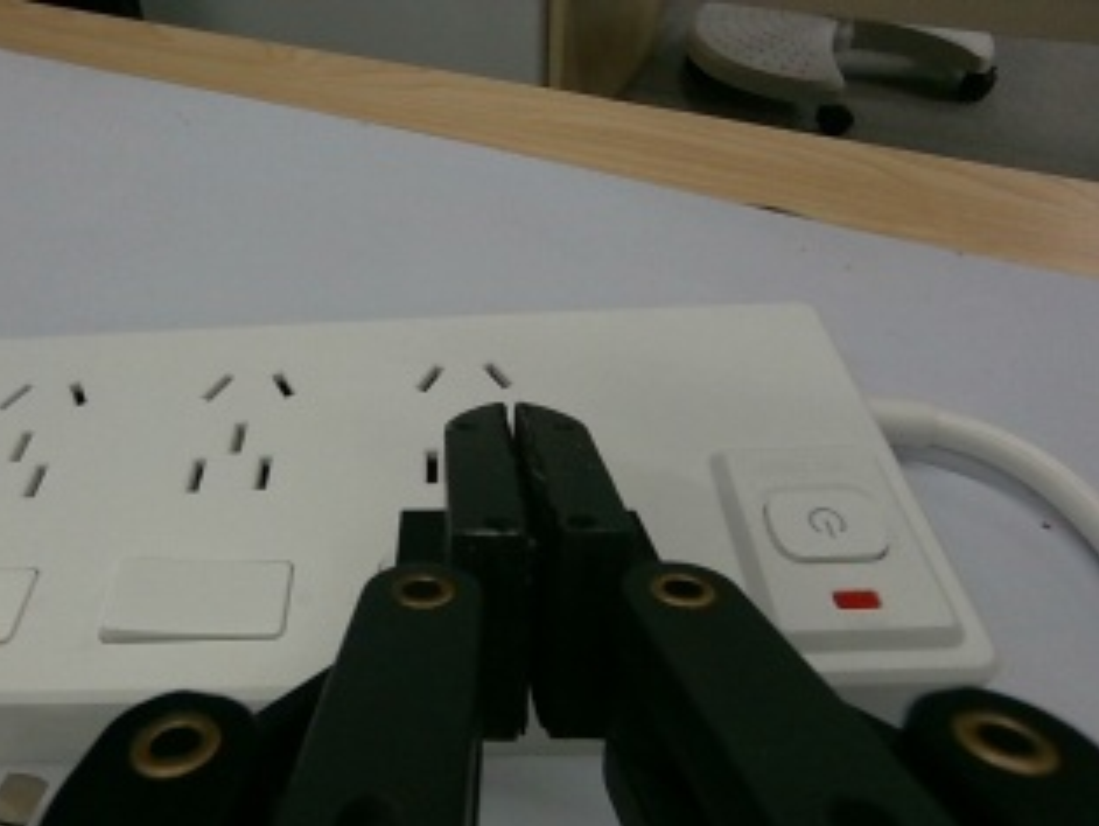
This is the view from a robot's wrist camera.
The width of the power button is 0.7 in.
